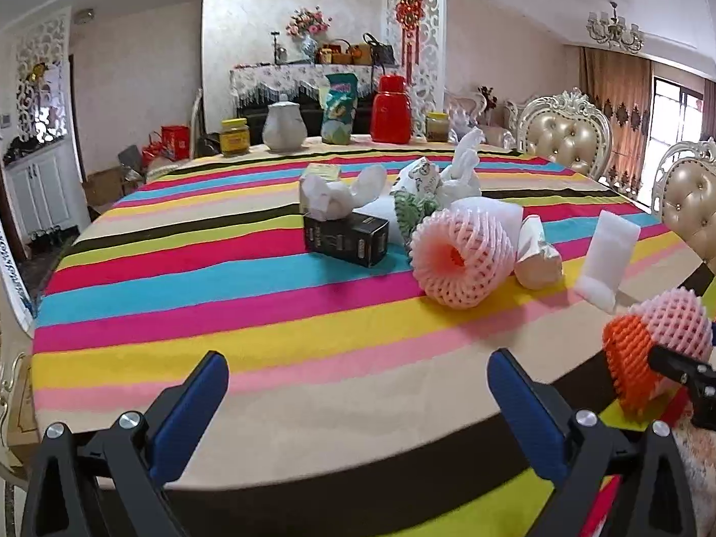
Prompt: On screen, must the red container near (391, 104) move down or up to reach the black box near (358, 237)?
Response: down

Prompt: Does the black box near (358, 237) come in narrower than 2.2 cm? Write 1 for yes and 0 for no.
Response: 0

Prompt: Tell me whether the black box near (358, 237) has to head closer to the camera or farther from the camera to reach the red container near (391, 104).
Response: farther

